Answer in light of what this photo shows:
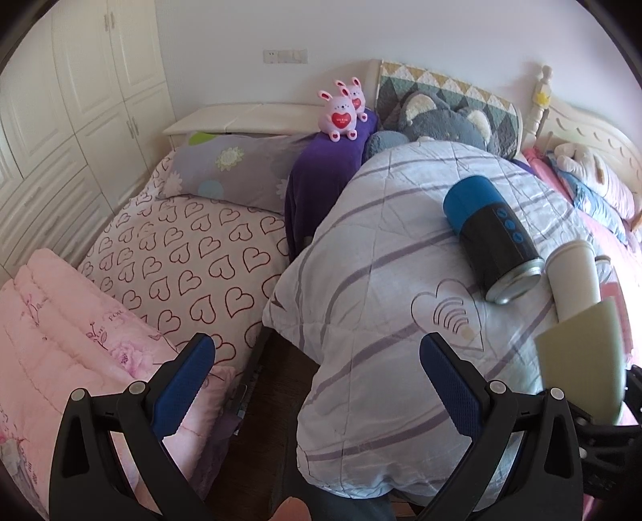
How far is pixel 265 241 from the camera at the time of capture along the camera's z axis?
796mm

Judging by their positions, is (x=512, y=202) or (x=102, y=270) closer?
(x=512, y=202)

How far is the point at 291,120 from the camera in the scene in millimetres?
1046

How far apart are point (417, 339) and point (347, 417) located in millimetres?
87

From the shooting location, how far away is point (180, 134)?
111.7 cm

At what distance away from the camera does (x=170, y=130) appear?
1.114 metres

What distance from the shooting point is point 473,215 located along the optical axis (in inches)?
7.28

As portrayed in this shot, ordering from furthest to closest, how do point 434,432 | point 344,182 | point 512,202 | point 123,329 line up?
point 344,182, point 123,329, point 512,202, point 434,432

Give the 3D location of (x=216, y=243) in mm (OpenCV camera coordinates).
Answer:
(-340, -70, 796)

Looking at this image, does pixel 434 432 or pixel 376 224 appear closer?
pixel 434 432

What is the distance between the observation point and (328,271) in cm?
22.7

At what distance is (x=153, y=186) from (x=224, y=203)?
0.495 meters

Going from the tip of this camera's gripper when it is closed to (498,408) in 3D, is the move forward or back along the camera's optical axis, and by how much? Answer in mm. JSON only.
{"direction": "back", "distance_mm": 79}

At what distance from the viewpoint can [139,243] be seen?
80.6 centimetres

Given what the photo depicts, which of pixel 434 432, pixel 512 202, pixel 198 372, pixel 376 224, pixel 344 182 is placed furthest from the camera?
pixel 344 182

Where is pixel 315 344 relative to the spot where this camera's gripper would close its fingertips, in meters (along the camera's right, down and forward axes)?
(0.001, 0.050, 0.121)

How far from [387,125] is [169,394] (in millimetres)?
1082

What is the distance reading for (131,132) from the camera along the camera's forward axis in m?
1.134

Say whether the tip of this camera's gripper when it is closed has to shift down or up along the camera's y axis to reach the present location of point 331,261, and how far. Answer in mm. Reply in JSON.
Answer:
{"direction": "up", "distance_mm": 37}

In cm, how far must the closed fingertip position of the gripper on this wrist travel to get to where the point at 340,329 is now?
7.1

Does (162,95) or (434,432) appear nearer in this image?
(434,432)

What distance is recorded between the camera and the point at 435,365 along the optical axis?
0.090 metres

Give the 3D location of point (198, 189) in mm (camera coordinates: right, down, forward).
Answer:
(-492, -314, 926)

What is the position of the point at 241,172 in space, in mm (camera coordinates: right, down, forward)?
(-284, -349, 870)

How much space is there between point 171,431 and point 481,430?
99 millimetres

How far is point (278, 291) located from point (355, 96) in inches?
30.88

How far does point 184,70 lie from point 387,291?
189.9 cm
